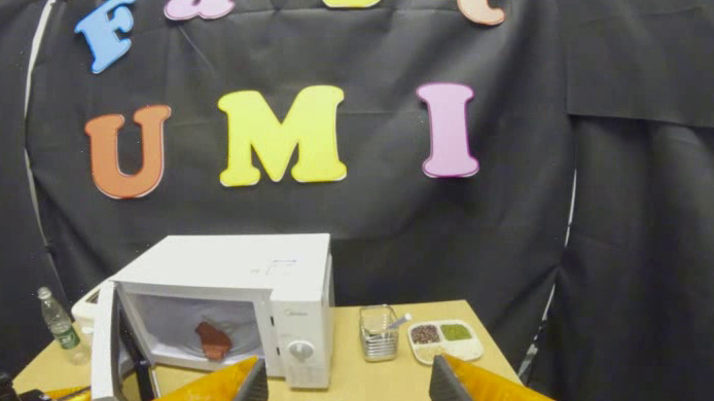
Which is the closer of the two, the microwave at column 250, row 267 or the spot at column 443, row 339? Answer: the microwave
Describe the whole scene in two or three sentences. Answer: A light wooden-topped table stands in front of a black fabric backdrop decorated with large colorful letters. On the table are a white appliance with its door open and a reddish-brown item inside, a bottle, a wire container and a divided white tray with different contents in its sections. Two orange gripper fingers reach in from the bottom edge.
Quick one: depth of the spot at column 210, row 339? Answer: about 0.601 m
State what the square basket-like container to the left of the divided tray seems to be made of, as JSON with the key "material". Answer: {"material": "metal wire"}
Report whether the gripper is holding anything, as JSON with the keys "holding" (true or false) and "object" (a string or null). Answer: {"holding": false, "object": null}
